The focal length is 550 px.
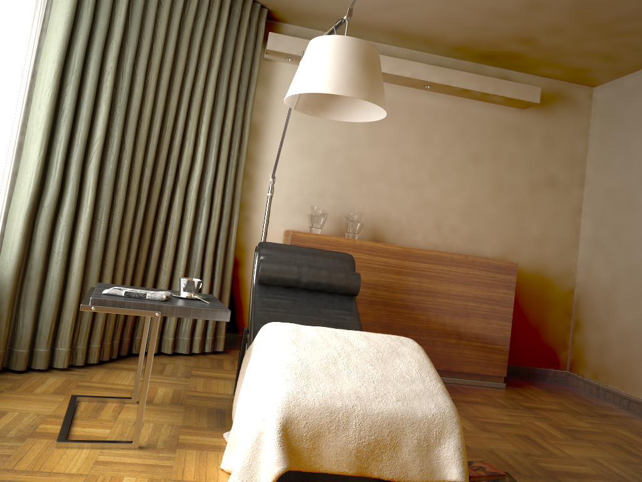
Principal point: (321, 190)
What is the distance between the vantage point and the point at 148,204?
3.35 meters

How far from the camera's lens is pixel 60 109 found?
282 centimetres

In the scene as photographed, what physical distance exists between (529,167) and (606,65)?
3.14ft

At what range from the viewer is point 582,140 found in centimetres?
468

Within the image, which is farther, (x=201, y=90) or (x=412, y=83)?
(x=412, y=83)

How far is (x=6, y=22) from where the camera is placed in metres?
2.34

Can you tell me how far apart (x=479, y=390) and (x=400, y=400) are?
2.32 m

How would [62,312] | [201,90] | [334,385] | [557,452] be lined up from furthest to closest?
[201,90], [62,312], [557,452], [334,385]

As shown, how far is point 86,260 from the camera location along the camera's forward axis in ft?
9.74

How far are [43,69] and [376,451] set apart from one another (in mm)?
2358

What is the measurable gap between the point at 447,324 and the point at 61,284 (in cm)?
250

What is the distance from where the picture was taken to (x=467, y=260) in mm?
3944

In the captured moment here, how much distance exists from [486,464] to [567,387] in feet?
8.44

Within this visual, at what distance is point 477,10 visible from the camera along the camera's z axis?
3612mm

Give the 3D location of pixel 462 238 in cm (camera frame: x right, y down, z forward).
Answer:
(113, 38, 442)

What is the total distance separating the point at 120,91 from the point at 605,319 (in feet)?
12.3

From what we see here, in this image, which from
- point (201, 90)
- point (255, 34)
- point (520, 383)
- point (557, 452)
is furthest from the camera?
point (520, 383)

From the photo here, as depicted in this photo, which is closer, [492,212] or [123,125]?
[123,125]

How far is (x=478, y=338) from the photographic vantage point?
3914 millimetres

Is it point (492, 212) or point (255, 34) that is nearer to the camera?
point (255, 34)

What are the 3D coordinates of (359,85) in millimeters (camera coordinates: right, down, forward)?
(154, -421, 2211)

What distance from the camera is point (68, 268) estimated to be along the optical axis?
289 centimetres

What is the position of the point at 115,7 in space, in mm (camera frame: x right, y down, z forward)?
(-1122, -1000, 3026)
